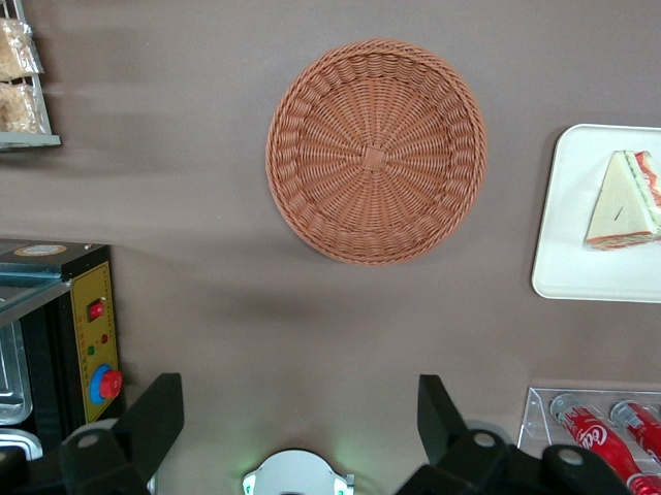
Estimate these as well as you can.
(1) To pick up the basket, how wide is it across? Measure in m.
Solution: 0.289m
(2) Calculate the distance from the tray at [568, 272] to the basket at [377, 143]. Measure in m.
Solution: 0.367m
